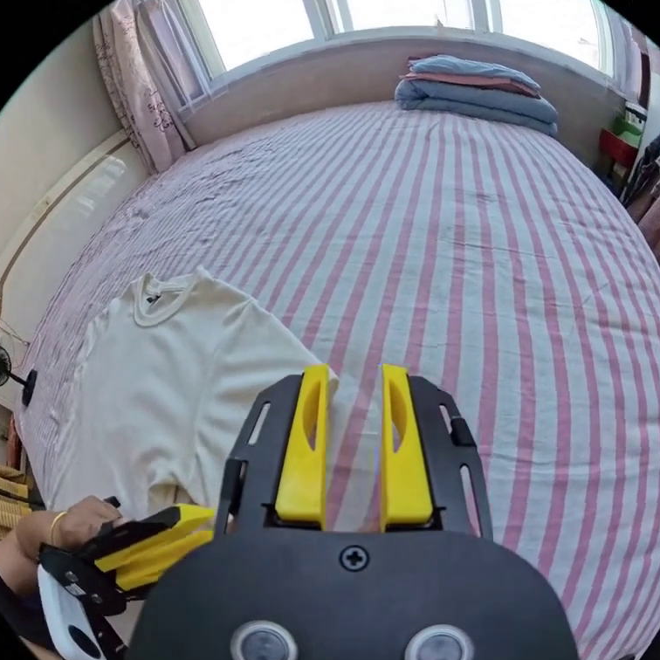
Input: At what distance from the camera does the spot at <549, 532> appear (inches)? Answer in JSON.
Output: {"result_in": 4.2}
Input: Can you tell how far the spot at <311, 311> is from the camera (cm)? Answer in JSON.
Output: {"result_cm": 32.1}
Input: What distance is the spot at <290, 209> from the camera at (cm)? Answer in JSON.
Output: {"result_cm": 49.4}
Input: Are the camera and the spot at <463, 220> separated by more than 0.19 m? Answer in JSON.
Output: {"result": true}
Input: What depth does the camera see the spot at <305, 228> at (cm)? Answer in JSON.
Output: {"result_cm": 43.8}
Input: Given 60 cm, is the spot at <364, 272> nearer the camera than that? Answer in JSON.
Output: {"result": true}
